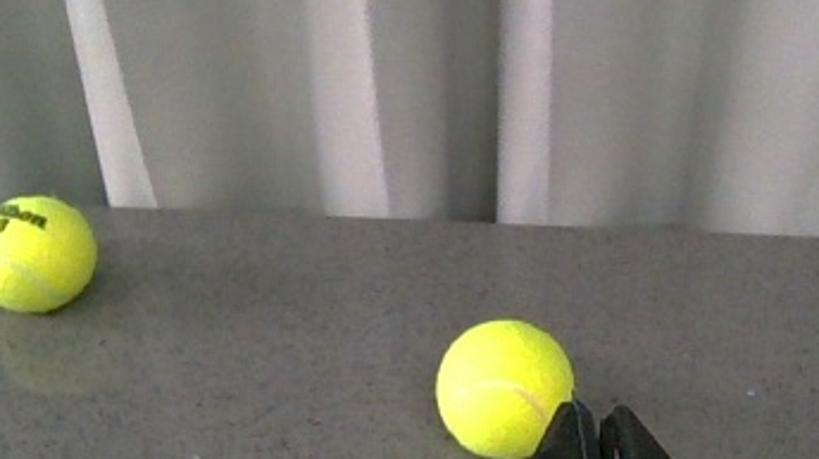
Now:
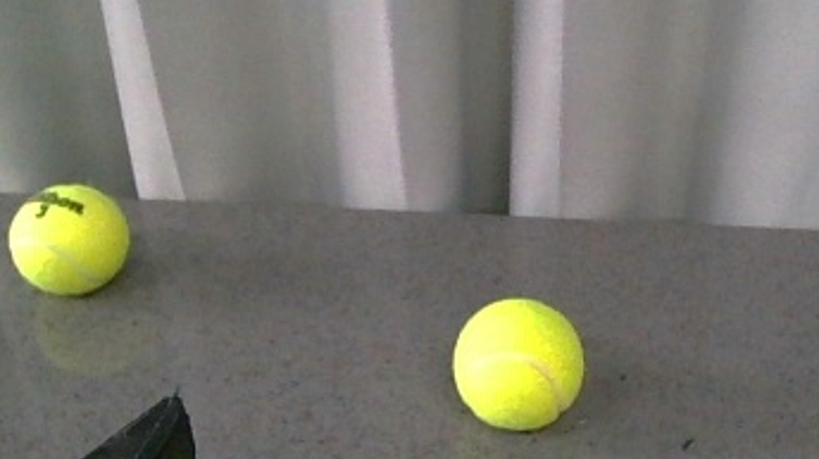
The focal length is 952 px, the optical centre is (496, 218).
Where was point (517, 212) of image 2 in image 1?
[505, 219]
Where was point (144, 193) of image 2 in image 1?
[114, 200]
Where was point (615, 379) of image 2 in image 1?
[607, 401]
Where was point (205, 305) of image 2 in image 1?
[177, 322]
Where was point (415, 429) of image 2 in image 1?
[396, 457]
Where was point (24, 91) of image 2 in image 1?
out of view
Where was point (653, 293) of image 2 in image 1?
[647, 307]
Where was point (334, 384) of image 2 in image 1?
[311, 408]
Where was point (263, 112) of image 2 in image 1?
[238, 116]
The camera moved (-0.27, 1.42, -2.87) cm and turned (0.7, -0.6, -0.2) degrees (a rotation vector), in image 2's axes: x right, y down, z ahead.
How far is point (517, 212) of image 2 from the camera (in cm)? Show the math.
Same point in image 1: (505, 219)
Lens distortion: small
Without the rotation = (505, 219) rotated by (-0.7, 0.6, 0.2) degrees = (515, 231)
Disparity in y = 231 - 212 = 19 px
Pixels from centre = 231 - 218 = 13 px
Depth = (focal length * move down - pixels from centre * move ahead) / disparity = (952 * 1.42 - 13 * (-2.87)) / 19 = (1351.84 - (-37.31)) / 19 = 1389.15 / 19 = 73.1 cm
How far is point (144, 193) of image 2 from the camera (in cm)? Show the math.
Same point in image 1: (114, 200)
Lens distortion: small
Without the rotation = (114, 200) rotated by (-0.7, 0.6, 0.2) degrees = (126, 210)
Disparity in x = 126 - 144 = -18 px
Pixels from centre = 126 - 496 = -370 px
Depth = (focal length * move right - pixels from centre * move ahead) / disparity = (952 * (-0.27) - (-370) * (-2.87)) / (-18) = (-257.04 - 1061.9) / (-18) = -1318.94 / (-18) = 73.3 cm
